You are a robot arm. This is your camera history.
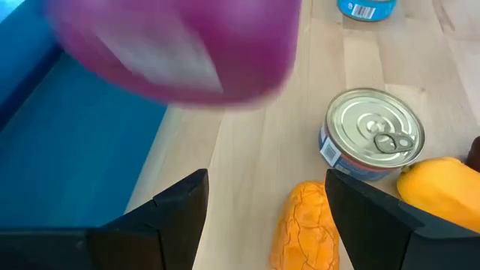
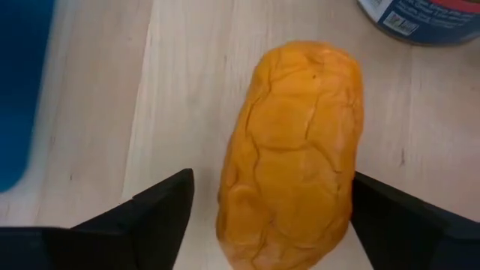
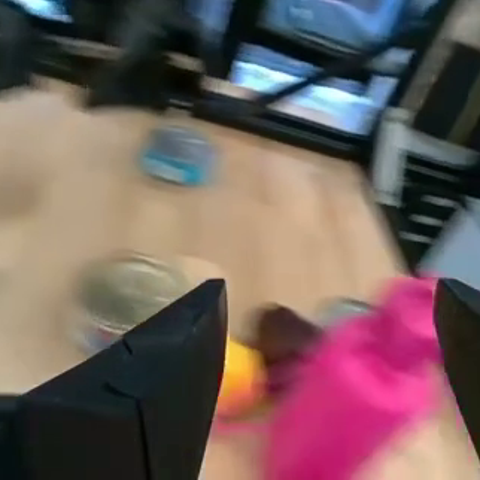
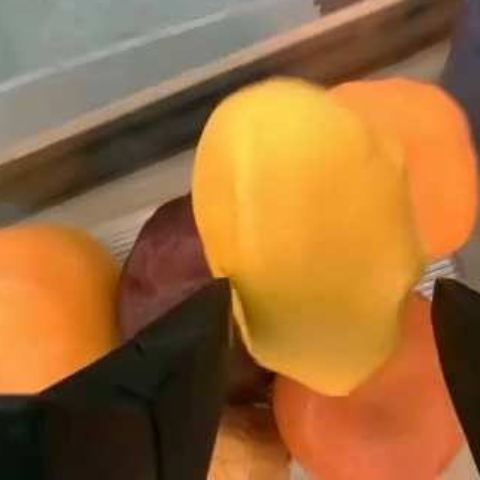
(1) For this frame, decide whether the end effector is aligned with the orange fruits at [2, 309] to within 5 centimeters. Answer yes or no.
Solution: No
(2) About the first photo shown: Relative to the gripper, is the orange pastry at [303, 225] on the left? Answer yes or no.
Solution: No
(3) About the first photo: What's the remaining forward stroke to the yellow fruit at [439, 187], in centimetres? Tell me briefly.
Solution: Roughly 7.2 centimeters.
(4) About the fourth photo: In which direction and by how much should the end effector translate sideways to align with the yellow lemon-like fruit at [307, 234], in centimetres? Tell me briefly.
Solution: Looks like 0.5 centimeters to the left.
